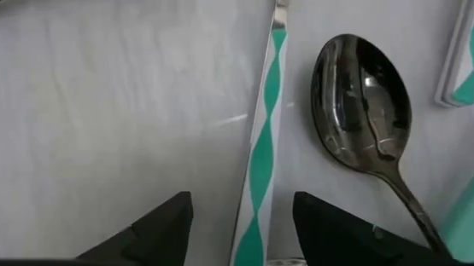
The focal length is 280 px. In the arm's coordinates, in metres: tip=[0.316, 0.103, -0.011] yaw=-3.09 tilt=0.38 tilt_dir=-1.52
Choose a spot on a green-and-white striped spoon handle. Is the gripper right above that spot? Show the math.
Green-and-white striped spoon handle: pixel (260, 184)
Going straight down, the gripper lands at: (241, 201)
Offset right in the picture ≈ 0.005 m
Offset up in the picture ≈ 0.008 m
Picture right, in the arm's axes = (cos(yaw), sin(yaw)) = (cos(-3.09), sin(-3.09)) = (-0.999, -0.052)
Picture up, in the arm's axes = (-sin(yaw), cos(yaw)) = (0.052, -0.999)
Move = offset right × picture right + offset up × picture up = 0.005 × (-0.999, -0.052) + 0.008 × (0.052, -0.999) = (-0.005, -0.008) m
Goal = tip + move = (0.316, 0.103) + (-0.005, -0.008) = (0.311, 0.095) m
Length of the move = √((-0.005)² + (-0.008)²) = 0.009 m
Lined up (within 0.02 m)? 0.009 < 0.02, so yes
